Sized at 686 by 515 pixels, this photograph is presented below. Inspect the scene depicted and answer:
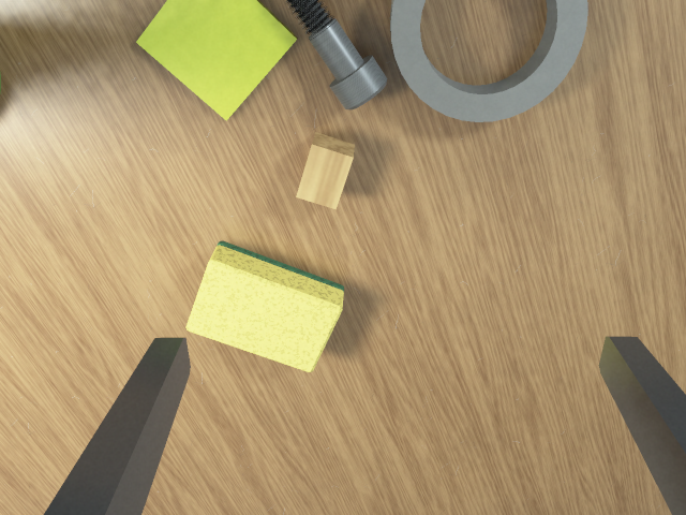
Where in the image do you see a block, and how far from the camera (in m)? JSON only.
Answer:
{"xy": [326, 171], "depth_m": 0.385}

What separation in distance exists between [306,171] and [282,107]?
0.147ft

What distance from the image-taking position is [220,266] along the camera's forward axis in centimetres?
41.4

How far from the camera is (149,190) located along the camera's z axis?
0.425 meters

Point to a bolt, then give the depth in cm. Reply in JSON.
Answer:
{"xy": [340, 56], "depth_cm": 35.2}

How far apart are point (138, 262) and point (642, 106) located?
0.357m

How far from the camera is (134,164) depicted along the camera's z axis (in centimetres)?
41.7

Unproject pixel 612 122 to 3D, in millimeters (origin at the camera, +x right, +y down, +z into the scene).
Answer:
(171, -86, 387)

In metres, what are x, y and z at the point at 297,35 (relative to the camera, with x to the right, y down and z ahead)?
(-0.027, -0.133, 0.372)

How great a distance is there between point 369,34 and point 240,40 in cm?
7.7

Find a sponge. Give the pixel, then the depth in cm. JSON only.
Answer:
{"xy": [266, 307], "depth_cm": 42.7}

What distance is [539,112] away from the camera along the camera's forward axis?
1.267 feet

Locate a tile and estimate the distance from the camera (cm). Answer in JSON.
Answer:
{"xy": [218, 47], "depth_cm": 37.3}

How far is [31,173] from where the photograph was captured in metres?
0.423

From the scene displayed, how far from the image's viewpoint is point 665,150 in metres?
0.394

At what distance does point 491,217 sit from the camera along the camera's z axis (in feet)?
1.383

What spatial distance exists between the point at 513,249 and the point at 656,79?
0.139 meters

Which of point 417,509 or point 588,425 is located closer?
point 588,425

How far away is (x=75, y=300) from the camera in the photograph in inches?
18.52
